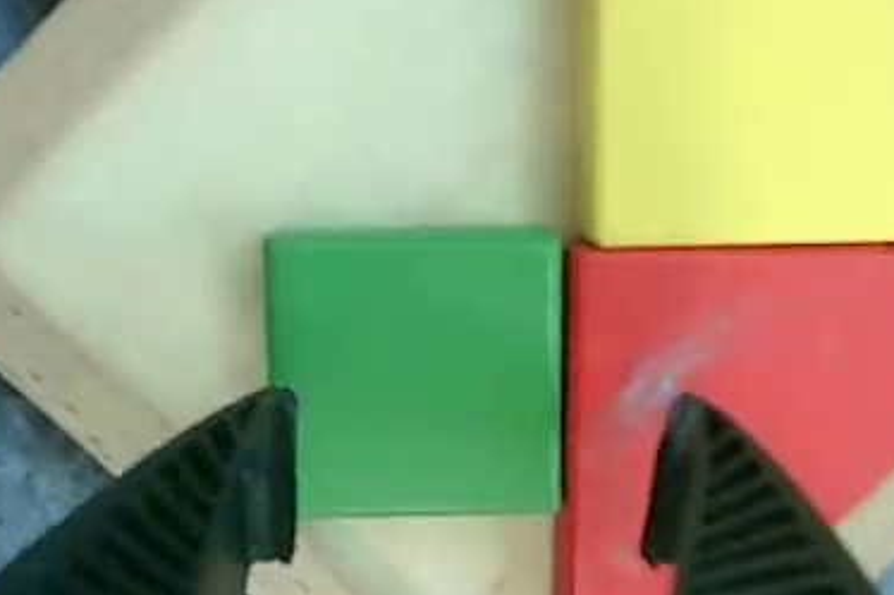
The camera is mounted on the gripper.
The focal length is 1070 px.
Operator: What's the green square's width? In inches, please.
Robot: Close to 1.4 inches.
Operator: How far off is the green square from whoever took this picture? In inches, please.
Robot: It's 5.0 inches away.
